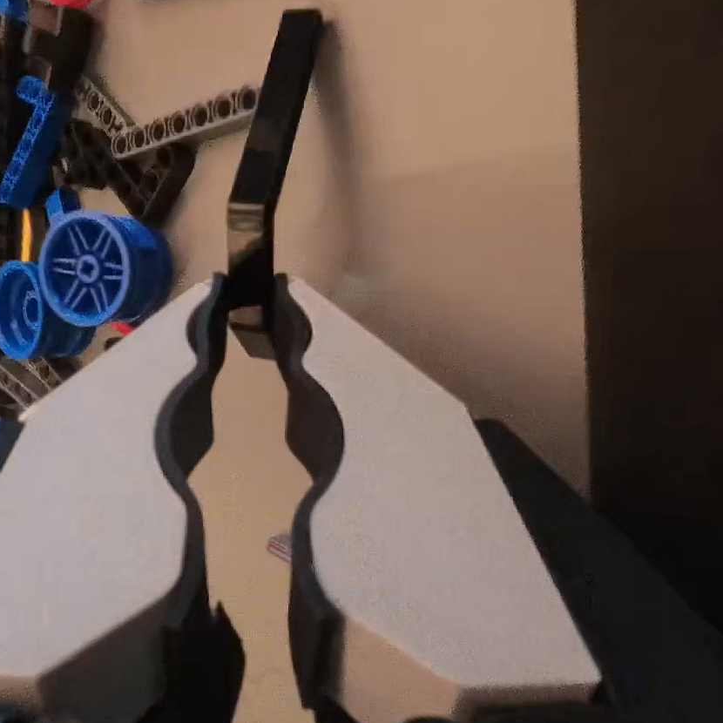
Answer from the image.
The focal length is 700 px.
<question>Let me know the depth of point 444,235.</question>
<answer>That's 14.7 cm.</answer>
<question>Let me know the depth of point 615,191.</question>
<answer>That's 11.5 cm.</answer>
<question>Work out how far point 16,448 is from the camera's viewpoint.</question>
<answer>I'd estimate 8.4 cm.</answer>
